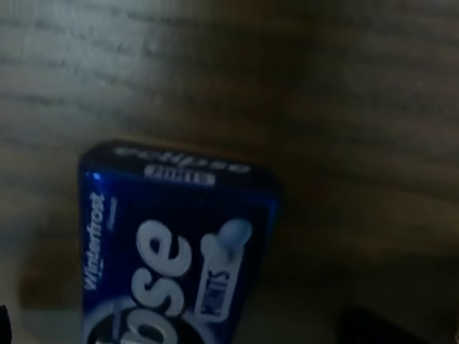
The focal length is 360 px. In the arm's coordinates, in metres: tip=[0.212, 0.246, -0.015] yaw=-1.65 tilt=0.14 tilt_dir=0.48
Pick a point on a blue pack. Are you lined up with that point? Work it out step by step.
Blue pack: pixel (162, 269)
Spot straight below the gripper: (178, 306)
Offset right in the picture ≈ -0.002 m
Offset up in the picture ≈ 0.023 m
Picture right, in the arm's axes = (cos(yaw), sin(yaw)) = (cos(-1.65), sin(-1.65)) = (-0.079, -0.997)
Picture up, in the arm's axes = (-sin(yaw), cos(yaw)) = (0.997, -0.079)
Move = offset right * picture right + offset up * picture up = -0.002 * (-0.079, -0.997) + 0.023 * (0.997, -0.079) = (0.023, 0.000) m
Goal = tip + move = (0.212, 0.246) + (0.023, 0.000) = (0.235, 0.246) m
Distance to move = sqrt(0.023^2 + 0.000^2) = 0.023 m
Lined up (within 0.02 m)? 0.023 >= 0.02, so no
